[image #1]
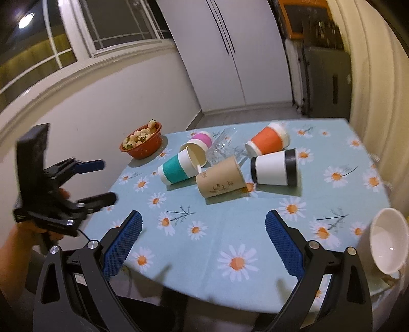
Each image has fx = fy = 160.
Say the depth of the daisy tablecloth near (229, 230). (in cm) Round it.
~26 cm
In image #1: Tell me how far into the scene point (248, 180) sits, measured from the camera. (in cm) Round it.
~32 cm
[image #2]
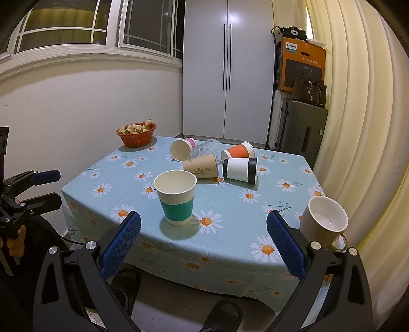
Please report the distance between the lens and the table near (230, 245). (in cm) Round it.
~25 cm
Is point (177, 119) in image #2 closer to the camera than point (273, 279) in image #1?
No
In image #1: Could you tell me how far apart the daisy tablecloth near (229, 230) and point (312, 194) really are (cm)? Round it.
~17 cm
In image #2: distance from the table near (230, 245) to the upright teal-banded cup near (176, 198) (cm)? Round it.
~13 cm
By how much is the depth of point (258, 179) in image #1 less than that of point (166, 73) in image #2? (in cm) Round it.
102 cm
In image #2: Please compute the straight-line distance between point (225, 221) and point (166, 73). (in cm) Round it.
~149 cm
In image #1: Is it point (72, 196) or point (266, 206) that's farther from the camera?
Point (72, 196)
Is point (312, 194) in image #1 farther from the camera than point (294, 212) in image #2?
No
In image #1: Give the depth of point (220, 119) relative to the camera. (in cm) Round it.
~157 cm
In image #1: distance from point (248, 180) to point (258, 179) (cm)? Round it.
~4 cm
